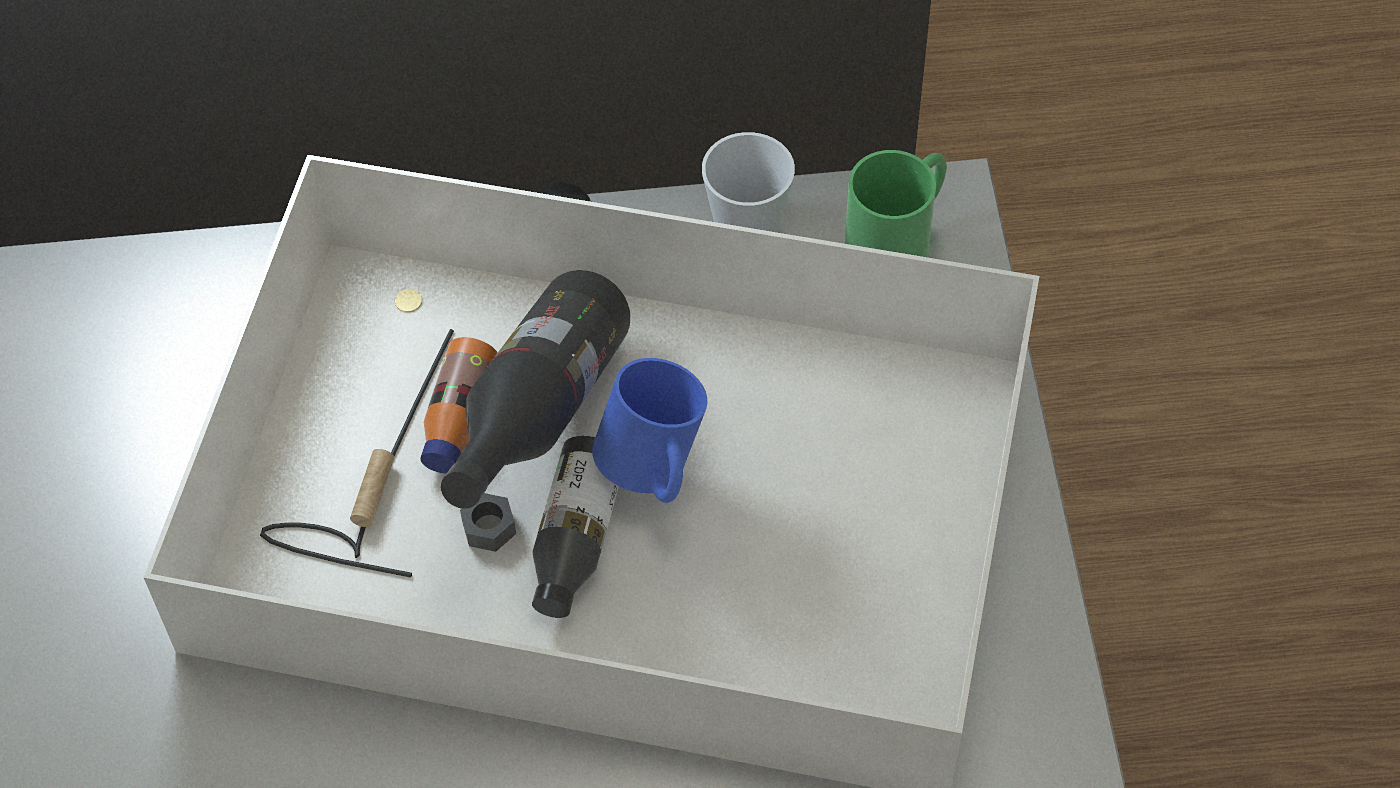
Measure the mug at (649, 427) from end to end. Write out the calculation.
True size ≈ 10.4 cm
Opposite edges: (629, 489), (671, 362)
Apparent size = √((671 - 629)² + (489 - 362)²) = 134 px
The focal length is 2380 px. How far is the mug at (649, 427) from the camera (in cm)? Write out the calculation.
Depth = focal length · true size / apparent size = 2380 · 10.4 / 134 = 184.7 cm
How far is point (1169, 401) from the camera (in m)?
2.714
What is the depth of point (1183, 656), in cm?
253.8
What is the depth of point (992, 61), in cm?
299.3
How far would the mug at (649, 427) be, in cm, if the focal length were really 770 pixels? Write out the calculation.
Depth = focal length · true size / apparent size = 770 · 10.4 / 134 = 59.8 cm
